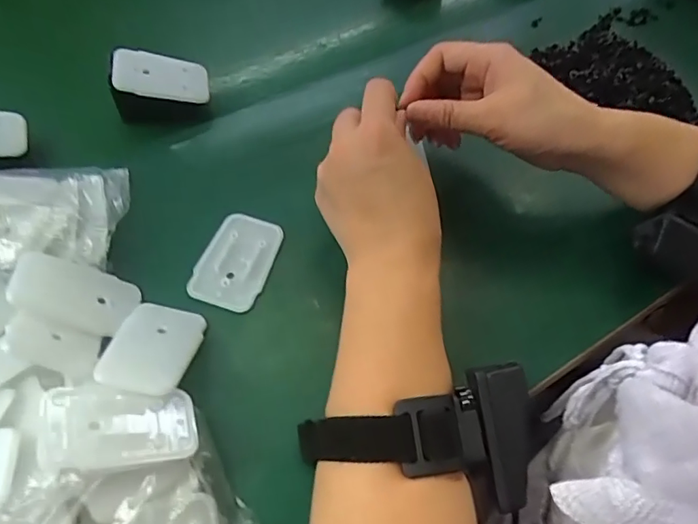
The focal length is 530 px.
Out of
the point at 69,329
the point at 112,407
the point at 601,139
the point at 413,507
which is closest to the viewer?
the point at 413,507

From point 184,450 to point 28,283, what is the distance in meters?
0.128

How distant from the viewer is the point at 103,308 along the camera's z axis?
308 mm

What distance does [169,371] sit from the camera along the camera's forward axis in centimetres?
29.0

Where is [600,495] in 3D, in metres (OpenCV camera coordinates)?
(0.095, 0.089, 0.200)

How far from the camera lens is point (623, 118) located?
31.8 cm

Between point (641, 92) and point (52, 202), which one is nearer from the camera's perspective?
point (52, 202)

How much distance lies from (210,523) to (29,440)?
0.302ft

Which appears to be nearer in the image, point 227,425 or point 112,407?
point 112,407

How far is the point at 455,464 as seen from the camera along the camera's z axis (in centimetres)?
24.5

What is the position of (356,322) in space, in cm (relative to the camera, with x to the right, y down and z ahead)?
(0.4, 3.2, 27.9)

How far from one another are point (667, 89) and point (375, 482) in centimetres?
40.1

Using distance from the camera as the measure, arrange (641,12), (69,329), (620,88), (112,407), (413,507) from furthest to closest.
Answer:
(641,12) > (620,88) > (69,329) > (112,407) > (413,507)

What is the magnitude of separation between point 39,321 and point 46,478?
0.087 meters

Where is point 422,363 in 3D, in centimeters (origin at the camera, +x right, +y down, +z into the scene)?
(3.6, 5.0, 25.7)

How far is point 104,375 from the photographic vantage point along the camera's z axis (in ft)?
0.899

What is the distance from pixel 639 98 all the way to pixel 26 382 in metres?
0.479

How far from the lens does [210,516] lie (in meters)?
0.257

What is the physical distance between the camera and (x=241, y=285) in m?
0.341

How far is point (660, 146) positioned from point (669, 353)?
0.136 m

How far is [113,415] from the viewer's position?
255 mm

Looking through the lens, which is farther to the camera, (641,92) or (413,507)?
(641,92)

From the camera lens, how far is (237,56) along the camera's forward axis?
2.411 ft
